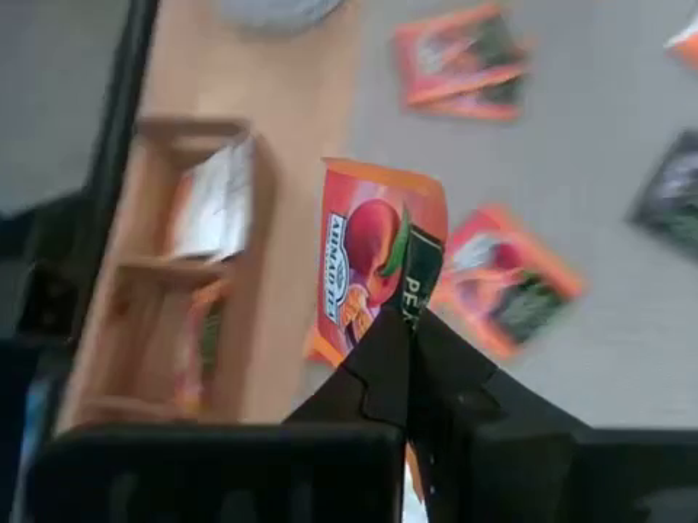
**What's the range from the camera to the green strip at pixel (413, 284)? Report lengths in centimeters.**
Roughly 10.6 cm.

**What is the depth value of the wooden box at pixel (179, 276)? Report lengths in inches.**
The wooden box at pixel (179, 276) sits about 10.9 in away.

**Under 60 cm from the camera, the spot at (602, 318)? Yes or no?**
Yes.

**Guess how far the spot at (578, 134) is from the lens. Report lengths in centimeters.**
The spot at (578, 134) sits about 30.0 cm away.

